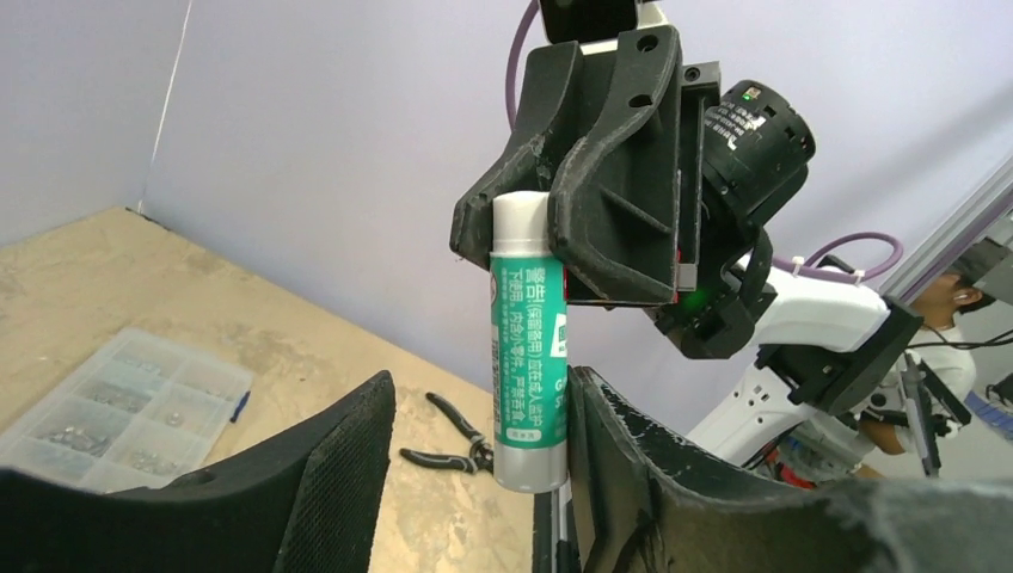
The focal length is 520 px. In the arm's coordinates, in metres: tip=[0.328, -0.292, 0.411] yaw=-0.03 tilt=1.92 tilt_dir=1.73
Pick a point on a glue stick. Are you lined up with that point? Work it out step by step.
Glue stick: at (526, 269)
Where the gripper would land, going straight down: (486, 375)
Gap right in the picture ≈ -0.009 m, ignoring height (the point only appears right of the landing spot because of the viewpoint)
Gap up in the picture ≈ -0.011 m, ignoring height (the point only appears above the landing spot because of the viewpoint)
Picture right, in the arm's axes = (cos(yaw), sin(yaw)) = (cos(-0.03), sin(-0.03)) = (1.000, -0.030)
Picture up, in the arm's axes = (-sin(yaw), cos(yaw)) = (0.030, 1.000)
Move = gap right × picture right + gap up × picture up = -0.009 × (1.000, -0.030) + (-0.011) × (0.030, 1.000) = (-0.009, -0.011) m
Goal = tip + move = (0.328, -0.292) + (-0.009, -0.011) = (0.319, -0.303) m
Distance to move = √((-0.009)² + (-0.011)²) = 0.014 m
Lined up (within 0.02 m)? 0.014 < 0.02, so yes
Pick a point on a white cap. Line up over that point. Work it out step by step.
White cap: at (522, 205)
Where the gripper would land, going straight down: (486, 375)
Gap right in the picture ≈ -0.015 m, ignoring height (the point only appears right of the landing spot because of the viewpoint)
Gap up in the picture ≈ -0.004 m
Picture right, in the arm's axes = (cos(yaw), sin(yaw)) = (cos(-0.03), sin(-0.03)) = (1.000, -0.030)
Picture up, in the arm's axes = (-sin(yaw), cos(yaw)) = (0.030, 1.000)
Move = gap right × picture right + gap up × picture up = -0.015 × (1.000, -0.030) + (-0.004) × (0.030, 1.000) = (-0.015, -0.004) m
Goal = tip + move = (0.328, -0.292) + (-0.015, -0.004) = (0.313, -0.296) m
Distance to move = √((-0.015)² + (-0.004)²) = 0.016 m
Already lined up (within 0.02 m)? 0.016 < 0.02, so yes
